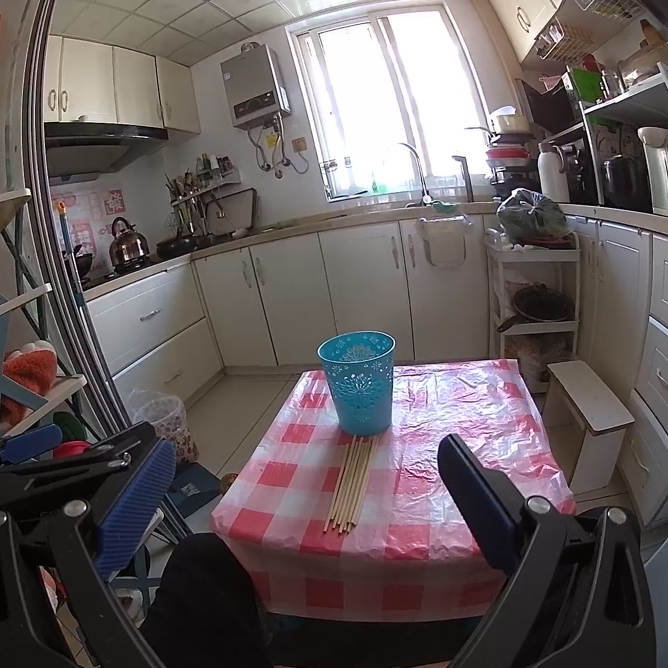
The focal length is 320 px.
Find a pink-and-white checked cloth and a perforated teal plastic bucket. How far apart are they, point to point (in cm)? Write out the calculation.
Pink-and-white checked cloth: pixel (412, 562), depth ≈ 31.5 cm
Perforated teal plastic bucket: pixel (368, 402), depth ≈ 52.9 cm
Offset across the image ≈ 17.3 cm
Depth offset = 52.9 − 31.5 = 21.4 cm
Straight-line distance = √(offset across the image² + depth offset²) = √(17.3² + 21.4²) = 27.5 cm
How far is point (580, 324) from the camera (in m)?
0.92
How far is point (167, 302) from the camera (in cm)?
150.6
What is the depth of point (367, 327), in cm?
151.6
